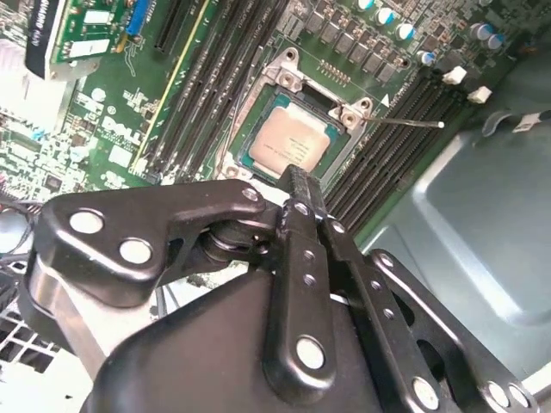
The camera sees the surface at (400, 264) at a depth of 119mm.
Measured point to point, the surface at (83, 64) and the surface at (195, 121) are 70mm apart.
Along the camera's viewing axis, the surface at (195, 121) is 224mm out.
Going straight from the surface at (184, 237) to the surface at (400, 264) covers 75mm.
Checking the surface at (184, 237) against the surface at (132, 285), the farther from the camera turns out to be the surface at (184, 237).
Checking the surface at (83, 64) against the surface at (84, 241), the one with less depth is the surface at (84, 241).
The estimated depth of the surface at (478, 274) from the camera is 164mm.
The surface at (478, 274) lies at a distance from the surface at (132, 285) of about 163mm.
